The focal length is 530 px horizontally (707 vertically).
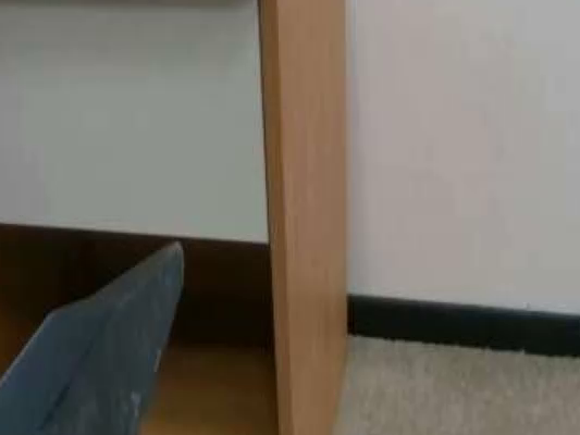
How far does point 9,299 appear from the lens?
68.4cm

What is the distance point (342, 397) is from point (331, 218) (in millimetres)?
238

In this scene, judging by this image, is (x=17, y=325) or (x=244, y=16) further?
(x=17, y=325)

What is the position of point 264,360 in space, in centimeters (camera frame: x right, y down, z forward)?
(-3.0, 13.5, 68.8)

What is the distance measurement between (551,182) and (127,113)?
58.1 centimetres

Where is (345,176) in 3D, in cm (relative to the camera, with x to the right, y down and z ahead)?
(7.8, -4.3, 74.0)

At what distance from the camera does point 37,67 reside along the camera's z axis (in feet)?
1.428

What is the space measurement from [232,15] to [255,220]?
0.122 meters

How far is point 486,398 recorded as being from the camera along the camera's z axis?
2.456ft

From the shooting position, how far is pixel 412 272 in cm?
81.6

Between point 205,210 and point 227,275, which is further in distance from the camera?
point 227,275

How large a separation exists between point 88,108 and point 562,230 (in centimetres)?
64.1

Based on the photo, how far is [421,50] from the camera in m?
0.709

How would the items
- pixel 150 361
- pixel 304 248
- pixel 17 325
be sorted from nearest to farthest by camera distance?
pixel 150 361 → pixel 304 248 → pixel 17 325

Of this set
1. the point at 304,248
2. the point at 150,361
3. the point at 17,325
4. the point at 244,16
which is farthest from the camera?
the point at 17,325

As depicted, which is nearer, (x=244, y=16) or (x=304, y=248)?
(x=244, y=16)

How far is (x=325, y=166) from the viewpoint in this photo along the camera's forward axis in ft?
1.925

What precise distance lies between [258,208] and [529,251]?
0.511 metres

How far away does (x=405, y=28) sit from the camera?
704mm

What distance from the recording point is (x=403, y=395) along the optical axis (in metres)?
0.765

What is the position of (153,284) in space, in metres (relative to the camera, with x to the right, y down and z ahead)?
(-0.028, 0.010, 0.116)

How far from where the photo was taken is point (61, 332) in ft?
0.322

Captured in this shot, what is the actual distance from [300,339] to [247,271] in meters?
0.326
